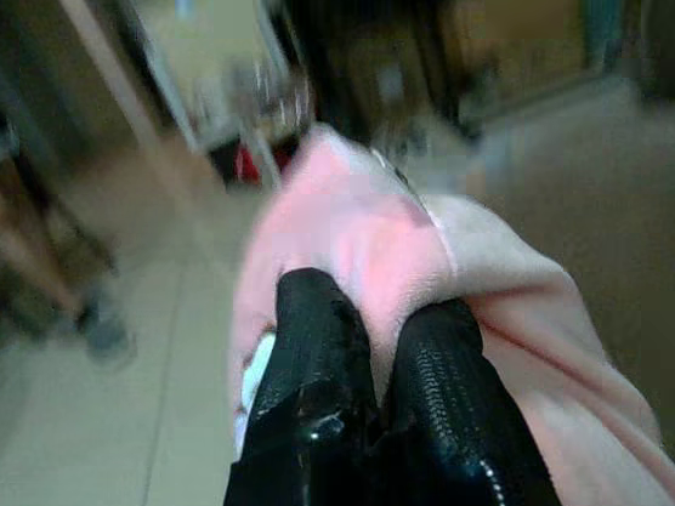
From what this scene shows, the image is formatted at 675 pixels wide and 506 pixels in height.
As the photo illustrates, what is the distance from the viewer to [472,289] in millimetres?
87

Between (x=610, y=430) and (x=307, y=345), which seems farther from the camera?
(x=610, y=430)

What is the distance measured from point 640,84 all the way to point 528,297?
65.3 centimetres

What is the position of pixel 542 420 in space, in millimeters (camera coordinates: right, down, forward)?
(36, 29, 86)

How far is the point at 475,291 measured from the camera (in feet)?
0.289

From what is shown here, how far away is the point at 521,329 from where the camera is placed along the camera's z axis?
3.76 inches

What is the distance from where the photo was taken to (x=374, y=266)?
84mm

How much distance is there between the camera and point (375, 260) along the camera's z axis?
85mm

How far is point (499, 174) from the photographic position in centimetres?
53.7

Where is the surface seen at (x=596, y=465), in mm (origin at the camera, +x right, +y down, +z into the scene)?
(44, 36, 84)

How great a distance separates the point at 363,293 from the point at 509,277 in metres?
0.032

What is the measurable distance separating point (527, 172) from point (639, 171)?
0.104m

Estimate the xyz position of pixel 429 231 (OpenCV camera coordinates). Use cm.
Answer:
(1.6, -0.4, 8.7)

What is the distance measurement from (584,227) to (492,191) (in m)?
0.135

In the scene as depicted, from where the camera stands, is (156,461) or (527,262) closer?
(527,262)

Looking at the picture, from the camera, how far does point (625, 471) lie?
8.6 centimetres

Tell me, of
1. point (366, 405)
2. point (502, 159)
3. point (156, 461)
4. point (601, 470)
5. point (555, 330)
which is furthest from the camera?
point (156, 461)

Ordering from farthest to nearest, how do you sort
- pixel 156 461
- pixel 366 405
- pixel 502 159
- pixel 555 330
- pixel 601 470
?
pixel 156 461
pixel 502 159
pixel 555 330
pixel 601 470
pixel 366 405

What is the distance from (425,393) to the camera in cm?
6.3

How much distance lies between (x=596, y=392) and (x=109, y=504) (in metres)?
1.015

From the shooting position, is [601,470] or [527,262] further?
[527,262]

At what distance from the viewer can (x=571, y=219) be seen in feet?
1.324
